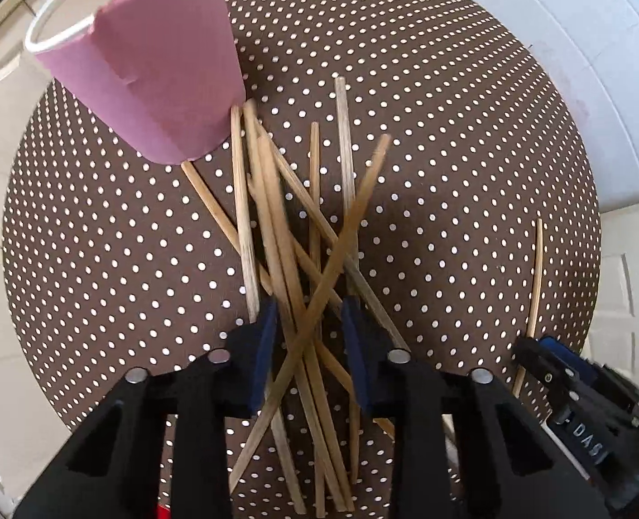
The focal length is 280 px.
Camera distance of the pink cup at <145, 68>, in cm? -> 5.8 cm.
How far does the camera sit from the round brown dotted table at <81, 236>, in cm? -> 11.3 cm.
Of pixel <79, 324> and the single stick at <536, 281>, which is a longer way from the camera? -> The single stick at <536, 281>.
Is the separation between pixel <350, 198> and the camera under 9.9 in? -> Yes.
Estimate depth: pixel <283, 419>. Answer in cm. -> 11.9 cm.
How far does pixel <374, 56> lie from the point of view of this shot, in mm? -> 132 mm.
